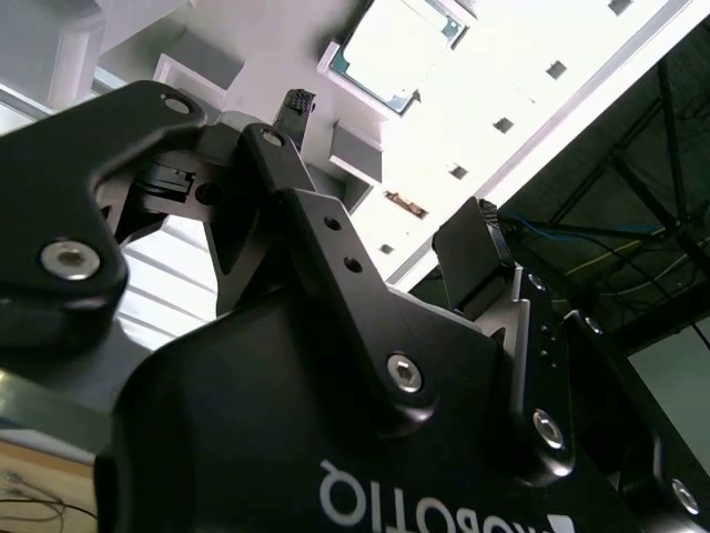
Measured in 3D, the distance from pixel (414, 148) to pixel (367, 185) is 5 cm.
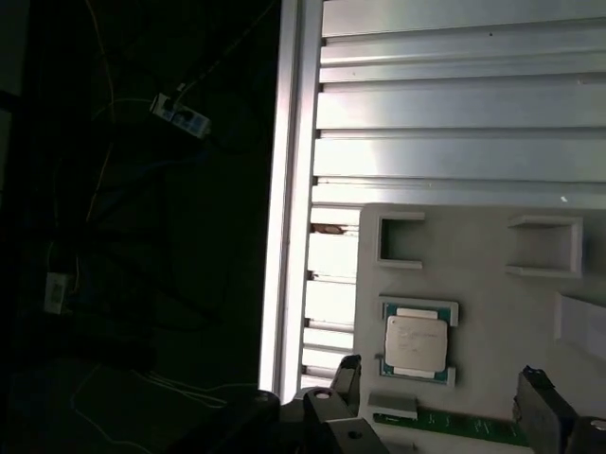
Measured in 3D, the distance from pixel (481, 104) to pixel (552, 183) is 8 cm.
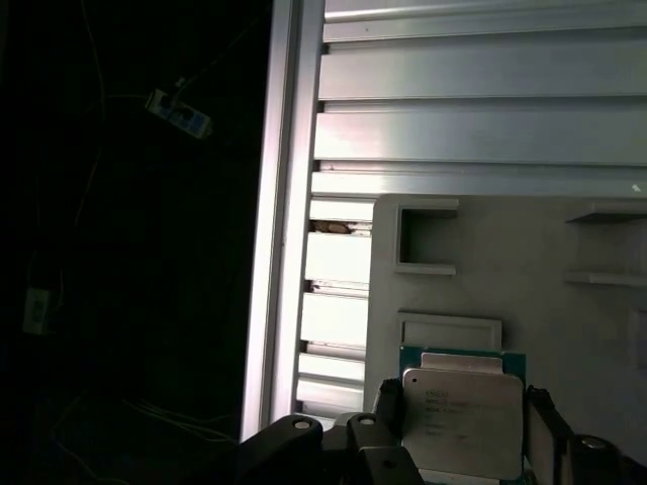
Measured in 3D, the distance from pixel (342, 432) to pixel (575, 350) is 16 cm.
